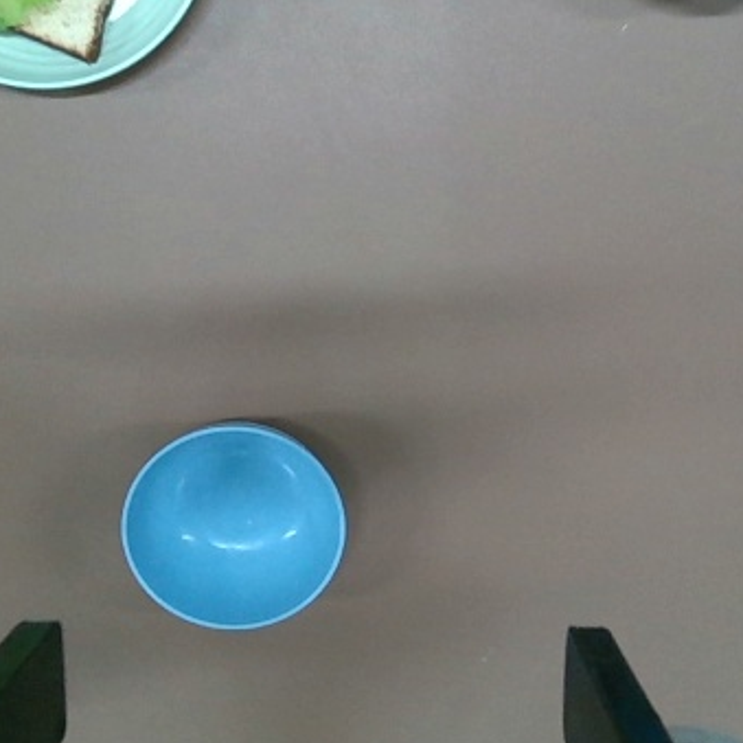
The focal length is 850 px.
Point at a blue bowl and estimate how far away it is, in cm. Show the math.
Pixel: (231, 516)
Endpoints: (123, 526), (345, 526)
Apparent size = 345 − 123 = 222 px
Real size ≈ 13.5 cm
Distance = focal length × real size / apparent size = 850 × 13.5 / 222 = 51.7 cm
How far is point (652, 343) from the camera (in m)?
0.56
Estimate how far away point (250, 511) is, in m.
0.56
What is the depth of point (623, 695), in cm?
12.3
